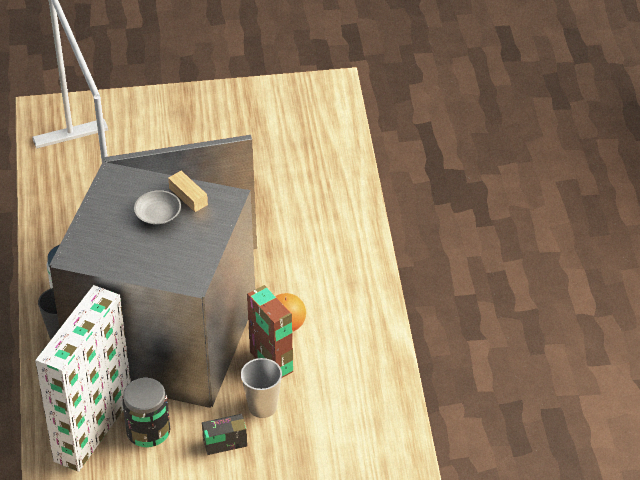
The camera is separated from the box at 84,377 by three hundred thirty-seven centimetres.
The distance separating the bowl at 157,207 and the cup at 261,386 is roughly thirty-nine centimetres.
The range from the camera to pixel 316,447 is three hundred fifty-two centimetres.
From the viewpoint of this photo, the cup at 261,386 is three hundred fifty-nine centimetres away.
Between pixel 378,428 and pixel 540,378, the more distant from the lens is pixel 540,378.
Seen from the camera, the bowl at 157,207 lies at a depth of three hundred fifty-two centimetres.
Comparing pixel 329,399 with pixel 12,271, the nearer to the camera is pixel 329,399.
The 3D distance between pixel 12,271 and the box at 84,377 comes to one hundred sixty-four centimetres.
